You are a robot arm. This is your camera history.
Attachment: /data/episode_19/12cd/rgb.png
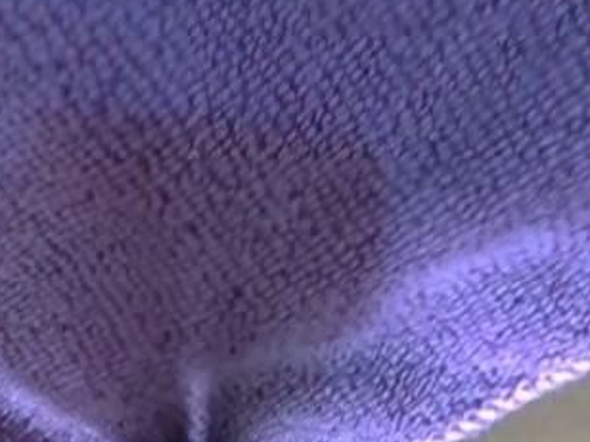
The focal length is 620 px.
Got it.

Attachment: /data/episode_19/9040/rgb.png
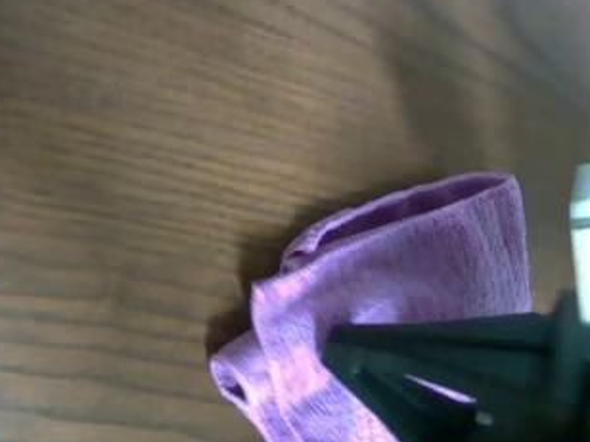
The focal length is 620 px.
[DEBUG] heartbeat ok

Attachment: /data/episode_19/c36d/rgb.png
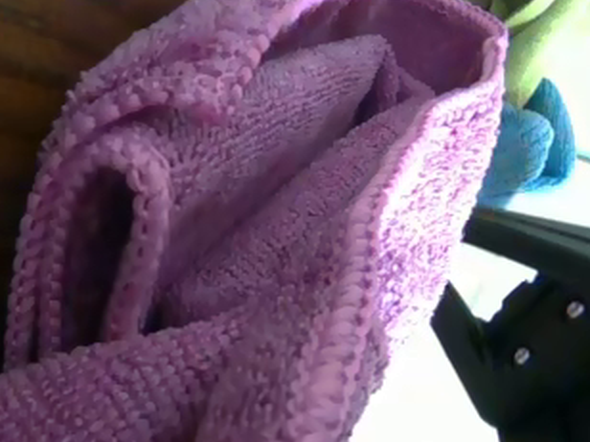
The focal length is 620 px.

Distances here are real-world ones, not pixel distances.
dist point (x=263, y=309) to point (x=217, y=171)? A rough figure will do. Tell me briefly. Somewhere around 0.02 metres.
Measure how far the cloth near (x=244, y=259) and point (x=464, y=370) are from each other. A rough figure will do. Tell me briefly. Approximately 0.15 metres.
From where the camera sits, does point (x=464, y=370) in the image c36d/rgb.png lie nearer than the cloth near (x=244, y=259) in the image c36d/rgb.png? nope
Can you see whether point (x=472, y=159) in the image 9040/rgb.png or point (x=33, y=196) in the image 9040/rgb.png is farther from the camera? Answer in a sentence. The farther one is point (x=472, y=159) in the image 9040/rgb.png.
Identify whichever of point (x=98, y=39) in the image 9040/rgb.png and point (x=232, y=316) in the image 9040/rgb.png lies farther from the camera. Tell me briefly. Looks like point (x=232, y=316) in the image 9040/rgb.png.
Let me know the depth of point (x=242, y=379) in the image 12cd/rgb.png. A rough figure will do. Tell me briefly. Estimated at 0.09 metres.
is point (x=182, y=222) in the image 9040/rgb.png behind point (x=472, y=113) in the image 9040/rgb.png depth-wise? nope
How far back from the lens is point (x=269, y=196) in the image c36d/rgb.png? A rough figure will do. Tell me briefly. 0.09 metres from the camera.
